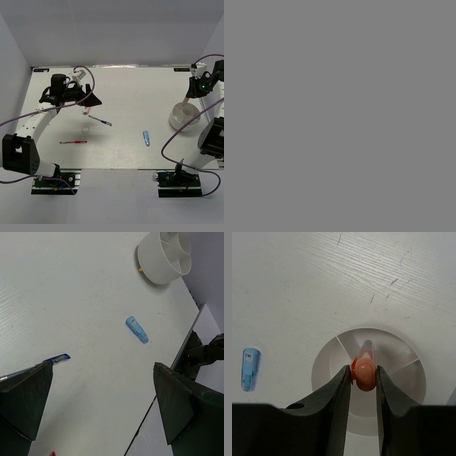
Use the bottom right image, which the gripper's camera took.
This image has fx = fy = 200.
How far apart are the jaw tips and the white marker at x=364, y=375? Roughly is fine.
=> approximately 1 centimetre
